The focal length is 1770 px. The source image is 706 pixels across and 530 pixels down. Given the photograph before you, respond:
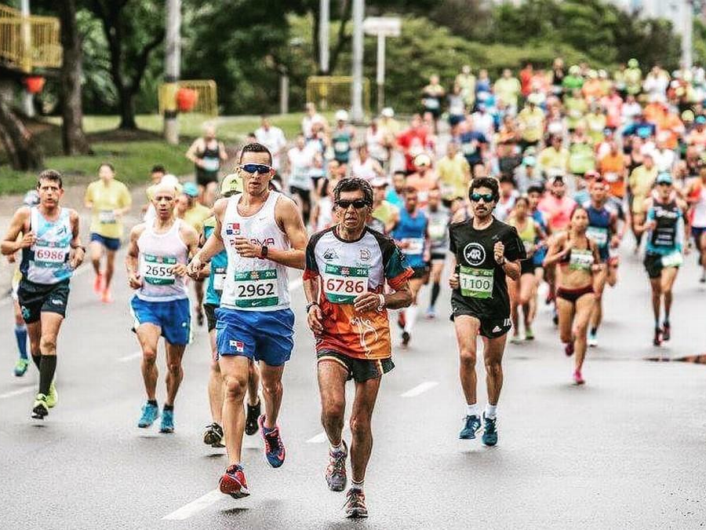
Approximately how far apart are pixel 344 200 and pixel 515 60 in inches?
2295

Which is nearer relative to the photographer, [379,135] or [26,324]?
[26,324]

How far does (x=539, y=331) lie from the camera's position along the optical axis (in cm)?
2077

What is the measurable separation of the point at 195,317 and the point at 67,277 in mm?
6793

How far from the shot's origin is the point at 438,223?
69.4 ft

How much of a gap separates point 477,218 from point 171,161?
1056 inches

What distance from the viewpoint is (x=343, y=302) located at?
1011 centimetres

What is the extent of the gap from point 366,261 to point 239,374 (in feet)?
3.54

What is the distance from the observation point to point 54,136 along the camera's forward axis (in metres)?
41.7

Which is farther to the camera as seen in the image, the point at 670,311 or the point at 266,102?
the point at 266,102

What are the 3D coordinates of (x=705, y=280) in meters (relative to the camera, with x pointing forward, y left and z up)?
(26.17, -5.20, -0.23)

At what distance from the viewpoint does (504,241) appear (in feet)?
41.8

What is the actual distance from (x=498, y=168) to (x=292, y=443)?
19.3 meters

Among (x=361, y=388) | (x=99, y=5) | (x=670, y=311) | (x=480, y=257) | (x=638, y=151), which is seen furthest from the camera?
(x=99, y=5)

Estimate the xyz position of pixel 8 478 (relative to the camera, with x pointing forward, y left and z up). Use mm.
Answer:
(11359, 2211, -1369)

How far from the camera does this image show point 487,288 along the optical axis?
508 inches

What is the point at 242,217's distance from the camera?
10599 millimetres

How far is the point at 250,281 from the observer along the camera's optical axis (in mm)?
10639

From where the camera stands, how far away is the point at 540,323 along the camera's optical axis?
21.6 m

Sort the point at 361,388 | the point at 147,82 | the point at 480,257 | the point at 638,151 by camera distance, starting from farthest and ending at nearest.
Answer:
the point at 147,82 → the point at 638,151 → the point at 480,257 → the point at 361,388

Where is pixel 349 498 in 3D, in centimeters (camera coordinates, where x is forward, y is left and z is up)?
(1006, 2, -132)

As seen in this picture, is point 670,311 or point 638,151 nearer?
point 670,311

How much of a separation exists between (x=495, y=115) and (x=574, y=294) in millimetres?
27264
